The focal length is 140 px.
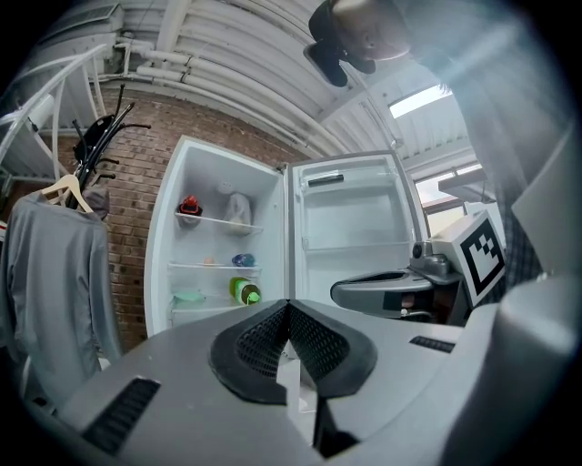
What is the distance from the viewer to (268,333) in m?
0.08

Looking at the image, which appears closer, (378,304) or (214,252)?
(378,304)

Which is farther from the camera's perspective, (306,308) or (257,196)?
(257,196)

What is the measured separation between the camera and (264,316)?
0.269 feet

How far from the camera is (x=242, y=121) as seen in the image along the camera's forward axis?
1.22m

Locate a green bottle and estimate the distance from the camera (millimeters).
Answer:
[245, 291], 550 millimeters

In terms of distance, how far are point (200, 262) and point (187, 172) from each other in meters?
0.49

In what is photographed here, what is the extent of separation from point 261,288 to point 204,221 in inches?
20.53

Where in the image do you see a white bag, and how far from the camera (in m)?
(238, 210), 0.725 m

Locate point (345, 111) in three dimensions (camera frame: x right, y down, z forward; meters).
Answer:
(0.685, -1.468, 1.268)

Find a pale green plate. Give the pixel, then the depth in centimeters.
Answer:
[188, 297], 53.9 centimeters

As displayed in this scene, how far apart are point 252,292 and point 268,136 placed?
64.85 inches

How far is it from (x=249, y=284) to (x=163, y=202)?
0.46 meters

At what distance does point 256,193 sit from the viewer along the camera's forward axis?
736 millimetres

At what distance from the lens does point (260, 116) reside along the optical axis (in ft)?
3.80

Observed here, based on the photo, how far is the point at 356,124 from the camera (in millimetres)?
1584

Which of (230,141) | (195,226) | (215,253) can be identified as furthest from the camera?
(230,141)

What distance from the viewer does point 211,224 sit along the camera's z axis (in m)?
0.78

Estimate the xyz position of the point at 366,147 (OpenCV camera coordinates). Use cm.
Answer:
(138.5, -149.7, 200.3)

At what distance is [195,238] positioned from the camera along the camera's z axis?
0.71m

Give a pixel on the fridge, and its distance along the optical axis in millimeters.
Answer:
[219, 246], 789 millimeters
